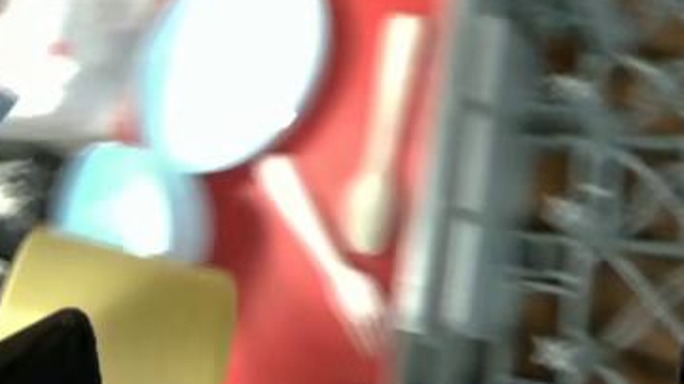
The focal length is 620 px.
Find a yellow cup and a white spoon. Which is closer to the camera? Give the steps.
Yellow cup: at (158, 303), depth ≈ 24.3 cm
White spoon: at (372, 190), depth ≈ 37.7 cm
Compare the depths: 24.3 < 37.7
Answer: yellow cup
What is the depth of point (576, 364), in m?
0.29
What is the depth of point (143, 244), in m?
0.44
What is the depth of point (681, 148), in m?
0.30
